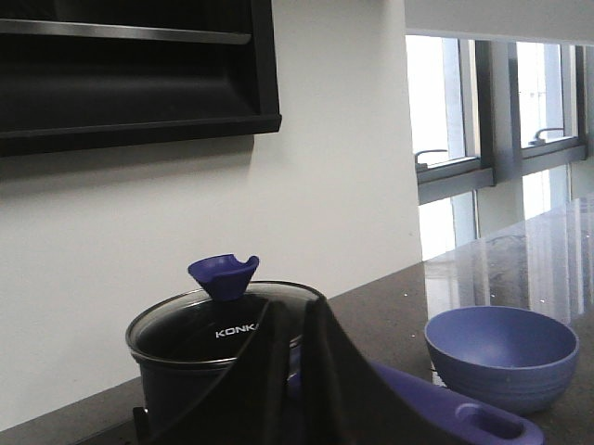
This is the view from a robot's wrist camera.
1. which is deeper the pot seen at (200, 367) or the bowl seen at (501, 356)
the bowl
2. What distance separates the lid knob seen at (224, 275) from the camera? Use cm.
38.0 cm
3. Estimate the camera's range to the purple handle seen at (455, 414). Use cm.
21.2 cm
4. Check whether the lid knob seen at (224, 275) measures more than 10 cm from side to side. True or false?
false
